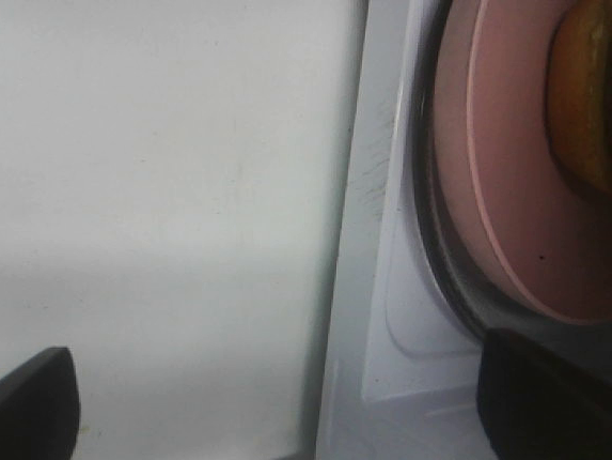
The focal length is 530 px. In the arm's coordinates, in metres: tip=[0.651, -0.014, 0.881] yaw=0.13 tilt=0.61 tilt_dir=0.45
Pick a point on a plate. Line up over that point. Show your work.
Plate: pixel (505, 182)
Going straight down, the gripper lands at: (103, 269)
Error right in the picture ≈ 0.182 m
Error up in the picture ≈ 0.033 m
Picture right, in the arm's axes = (cos(yaw), sin(yaw)) = (cos(0.13), sin(0.13)) = (0.992, 0.130)
Picture up, in the arm's axes = (-sin(yaw), cos(yaw)) = (-0.130, 0.992)
Move = error right × picture right + error up × picture up = 0.182 × (0.992, 0.130) + 0.033 × (-0.130, 0.992) = (0.176, 0.056) m
Target = tip + move = (0.651, -0.014) + (0.176, 0.056) = (0.827, 0.042) m
Length of the move = √(0.176² + 0.056²) = 0.185 m
Already lined up (within 0.02 m)? 0.185 ≥ 0.02, so no
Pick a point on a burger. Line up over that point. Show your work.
Burger: pixel (586, 96)
Going straight down, the gripper lands at: (103, 269)
Error right in the picture ≈ 0.200 m
Error up in the picture ≈ 0.074 m
Picture right, in the arm's axes = (cos(yaw), sin(yaw)) = (cos(0.13), sin(0.13)) = (0.992, 0.130)
Picture up, in the arm's axes = (-sin(yaw), cos(yaw)) = (-0.130, 0.992)
Move = error right × picture right + error up × picture up = 0.200 × (0.992, 0.130) + 0.074 × (-0.130, 0.992) = (0.189, 0.099) m
Target = tip + move = (0.651, -0.014) + (0.189, 0.099) = (0.840, 0.085) m
Length of the move = √(0.189² + 0.099²) = 0.213 m
Already lined up (within 0.02 m)? 0.213 ≥ 0.02, so no
